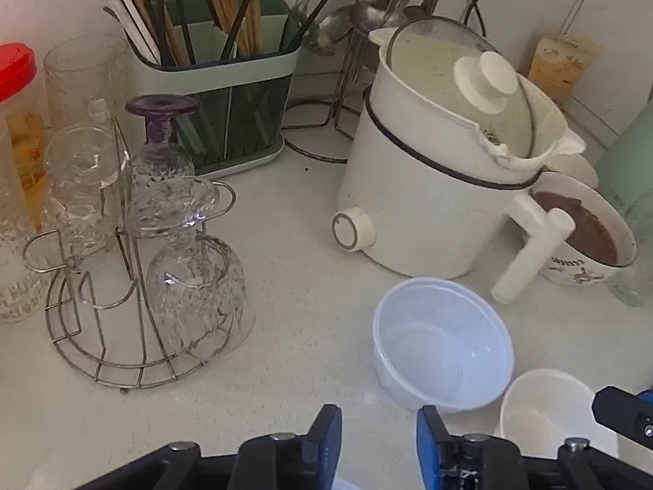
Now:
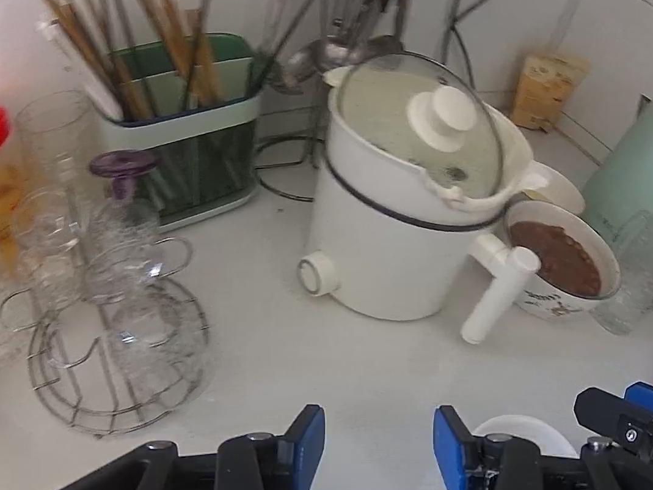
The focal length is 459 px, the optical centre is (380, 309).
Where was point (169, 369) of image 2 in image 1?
[205, 317]
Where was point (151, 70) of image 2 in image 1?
[192, 18]
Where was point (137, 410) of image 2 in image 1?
[167, 363]
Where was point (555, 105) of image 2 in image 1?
[564, 87]
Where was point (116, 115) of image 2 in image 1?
[155, 59]
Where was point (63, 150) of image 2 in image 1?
[96, 92]
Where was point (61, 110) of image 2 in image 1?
[92, 54]
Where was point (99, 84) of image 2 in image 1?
[141, 24]
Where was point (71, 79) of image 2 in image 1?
[107, 21]
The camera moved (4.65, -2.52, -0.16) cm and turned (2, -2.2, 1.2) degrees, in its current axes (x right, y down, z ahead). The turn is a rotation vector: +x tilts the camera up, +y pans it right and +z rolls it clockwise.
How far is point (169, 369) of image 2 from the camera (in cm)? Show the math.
In image 1: (205, 317)
Lens distortion: too large to triangulate
Depth by eye ≈ 34.8 cm
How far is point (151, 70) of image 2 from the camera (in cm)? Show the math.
In image 1: (192, 18)
Lens distortion: too large to triangulate
Depth by eye ≈ 32.3 cm
